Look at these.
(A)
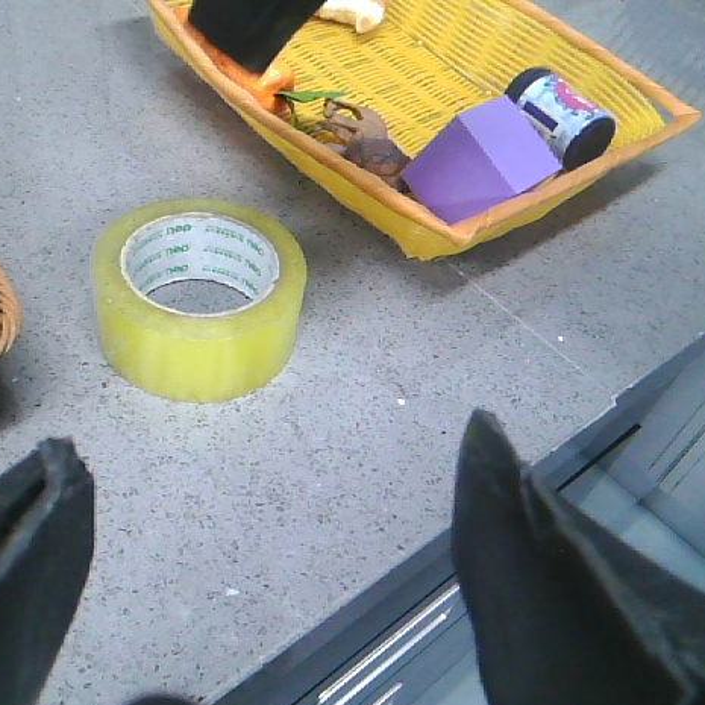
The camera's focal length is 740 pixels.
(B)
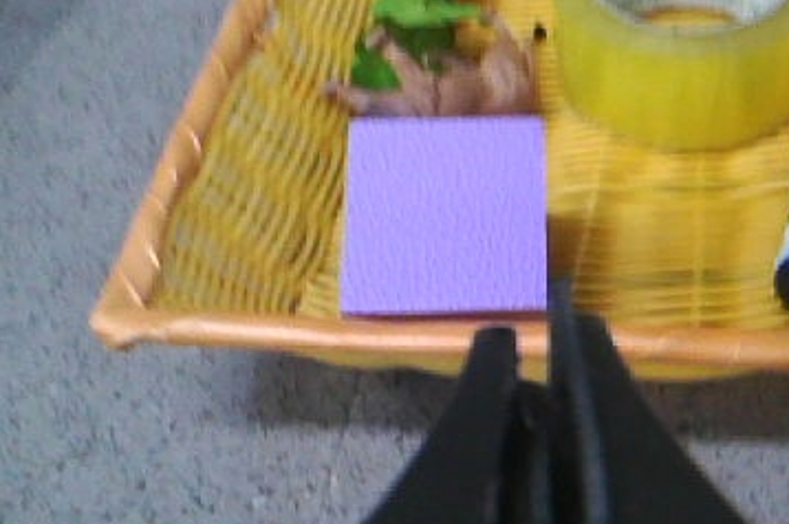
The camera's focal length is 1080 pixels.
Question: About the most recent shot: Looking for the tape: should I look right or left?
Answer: Right.

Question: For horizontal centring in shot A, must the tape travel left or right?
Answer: Right.

